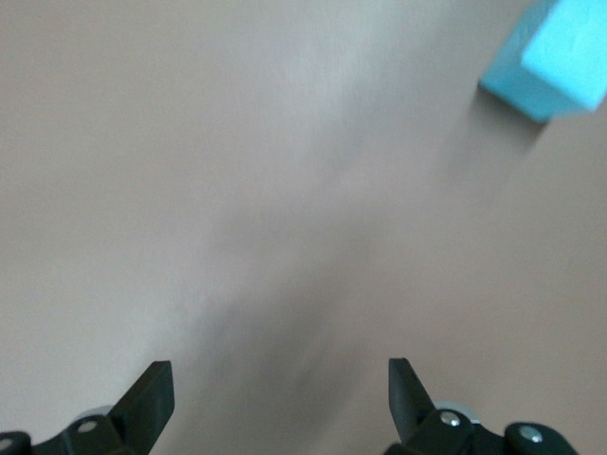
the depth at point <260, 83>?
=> Approximately 11.3 inches
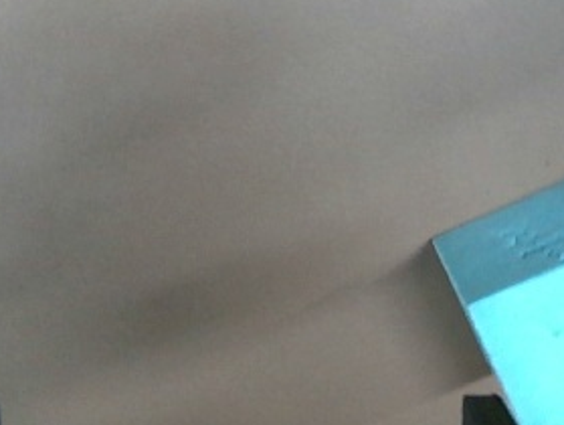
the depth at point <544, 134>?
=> Approximately 11.6 inches
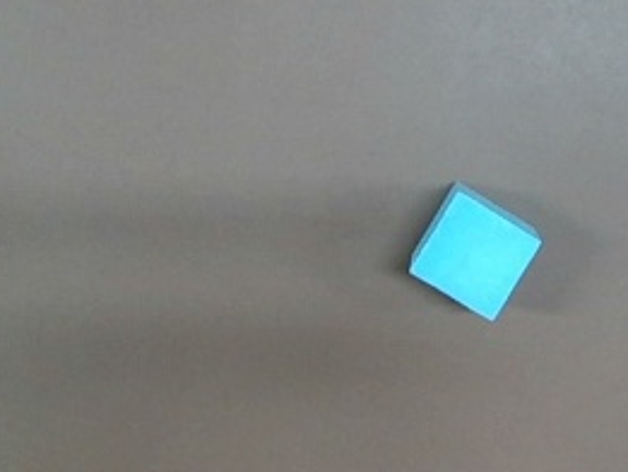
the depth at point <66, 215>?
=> Approximately 25.7 inches
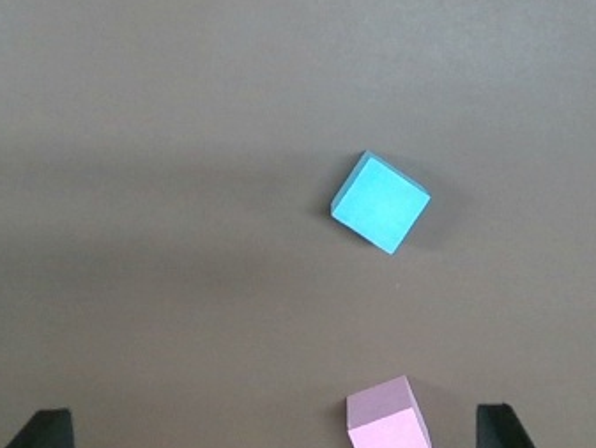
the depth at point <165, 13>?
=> Approximately 23.3 inches
